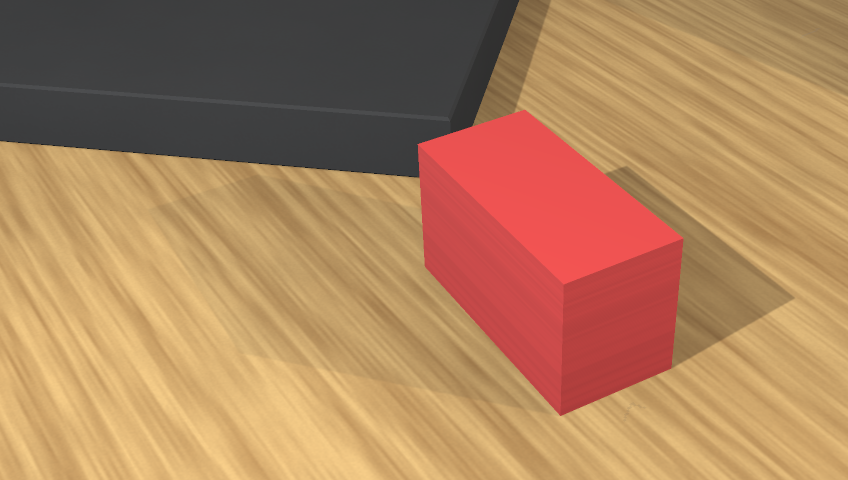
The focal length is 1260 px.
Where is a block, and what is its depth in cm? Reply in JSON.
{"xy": [550, 258], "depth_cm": 26.2}
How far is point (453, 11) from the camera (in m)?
0.393
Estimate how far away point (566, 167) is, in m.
0.290
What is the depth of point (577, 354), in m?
0.269
